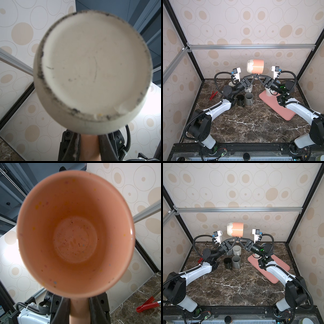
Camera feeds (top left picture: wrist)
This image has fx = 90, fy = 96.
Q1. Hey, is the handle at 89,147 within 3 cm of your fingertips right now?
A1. yep

